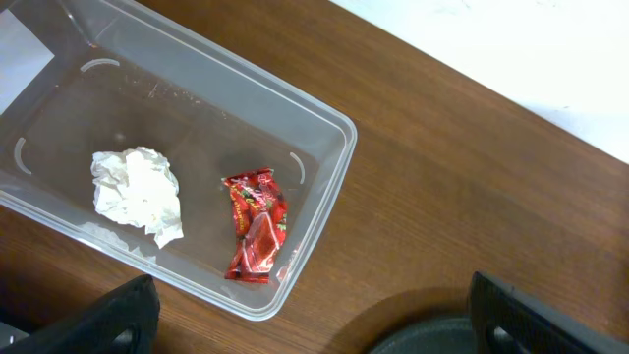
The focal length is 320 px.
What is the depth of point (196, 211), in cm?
33.6
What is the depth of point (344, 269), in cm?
35.3
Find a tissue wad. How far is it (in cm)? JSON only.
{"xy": [136, 200], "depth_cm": 29.4}
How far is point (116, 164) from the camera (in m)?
0.30
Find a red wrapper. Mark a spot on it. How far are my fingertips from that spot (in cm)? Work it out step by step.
Where the fingertips would meet: pixel (313, 290), depth ≈ 9.5 cm
Red wrapper: pixel (258, 203), depth ≈ 32.2 cm
Forward = object depth − fingertip depth = 32.2 − 9.5 = 22.7 cm
Right of the fingertips ≈ -5.7 cm
Down from the fingertips ≈ -0.8 cm
Straight-line distance = √(forward² + right² + down²) = √(22.7² + (-5.7)² + (-0.8)²) = 23.4 cm
